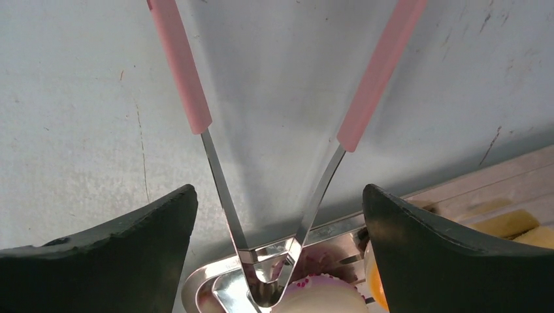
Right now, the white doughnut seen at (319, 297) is 8 centimetres from the gripper tips.
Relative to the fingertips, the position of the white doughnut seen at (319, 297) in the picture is lower.
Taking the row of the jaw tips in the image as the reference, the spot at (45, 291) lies below it.
